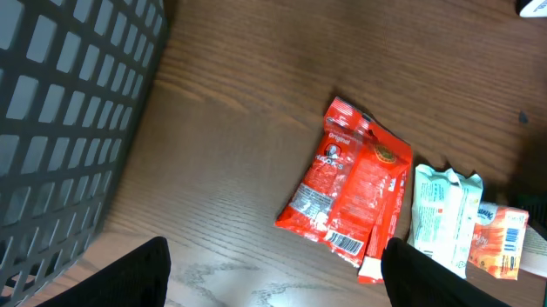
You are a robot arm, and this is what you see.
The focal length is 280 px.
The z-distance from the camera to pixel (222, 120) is 35.0 centimeters.
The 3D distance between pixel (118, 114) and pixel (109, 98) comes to 2.9 centimeters.
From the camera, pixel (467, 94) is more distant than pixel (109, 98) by 9.4 centimeters.
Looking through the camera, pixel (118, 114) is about 27.6 centimeters away.
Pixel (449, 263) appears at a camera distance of 32.1 centimeters.
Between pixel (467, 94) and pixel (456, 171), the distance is 9.6 centimeters.
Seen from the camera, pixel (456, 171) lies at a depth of 34.4 centimeters.
